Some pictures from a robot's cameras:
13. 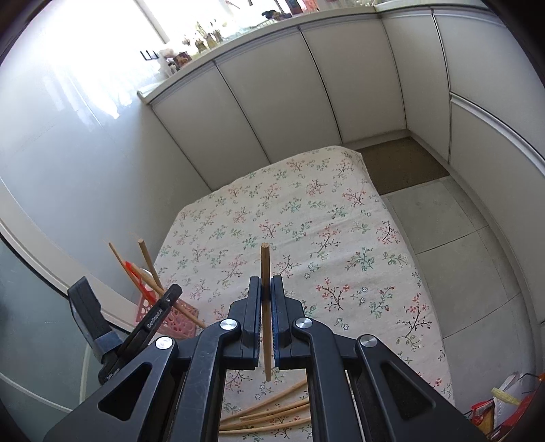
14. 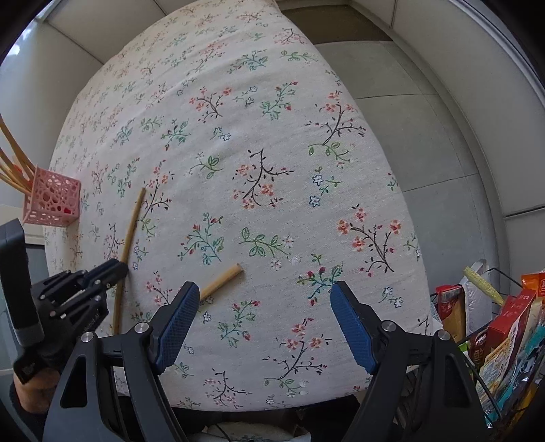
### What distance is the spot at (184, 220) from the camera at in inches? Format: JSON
{"answer_in": 7.6}

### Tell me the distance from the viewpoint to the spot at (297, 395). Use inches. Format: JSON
{"answer_in": 6.1}

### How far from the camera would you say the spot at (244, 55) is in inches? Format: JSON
{"answer_in": 7.7}

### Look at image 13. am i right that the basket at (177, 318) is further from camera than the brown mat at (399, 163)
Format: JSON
{"answer": false}

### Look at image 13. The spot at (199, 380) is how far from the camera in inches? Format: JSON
{"answer_in": 1.9}

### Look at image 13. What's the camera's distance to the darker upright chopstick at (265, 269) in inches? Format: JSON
{"answer_in": 4.8}

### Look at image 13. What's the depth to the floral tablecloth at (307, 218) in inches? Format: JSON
{"answer_in": 17.4}

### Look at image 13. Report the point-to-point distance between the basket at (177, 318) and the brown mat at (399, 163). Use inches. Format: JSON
{"answer_in": 42.7}

